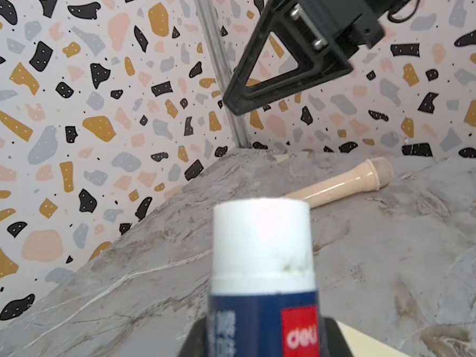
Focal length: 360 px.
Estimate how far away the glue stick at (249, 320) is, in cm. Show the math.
Actual size ≈ 2.2 cm
Opposite edges: (207, 322), (318, 319)
Size in pixels = √((318 - 207)² + (322 - 319)²) = 111 px
Depth = focal length × actual size / size in pixels = 360 × 2.2 / 111 = 7.1 cm
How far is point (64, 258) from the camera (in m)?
0.617
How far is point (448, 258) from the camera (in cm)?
42.9
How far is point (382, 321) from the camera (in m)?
0.377
